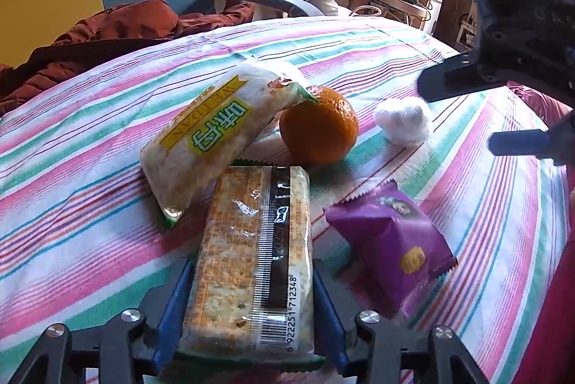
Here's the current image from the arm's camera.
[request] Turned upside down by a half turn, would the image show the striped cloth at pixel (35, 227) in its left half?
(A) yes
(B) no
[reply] (B) no
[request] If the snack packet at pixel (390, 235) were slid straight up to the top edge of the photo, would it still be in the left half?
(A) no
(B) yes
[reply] (A) no
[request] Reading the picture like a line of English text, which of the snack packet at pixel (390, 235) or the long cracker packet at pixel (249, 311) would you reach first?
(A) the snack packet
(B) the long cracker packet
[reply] (B) the long cracker packet
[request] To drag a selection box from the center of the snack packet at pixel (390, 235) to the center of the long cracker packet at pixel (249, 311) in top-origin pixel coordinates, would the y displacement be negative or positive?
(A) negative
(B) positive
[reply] (B) positive
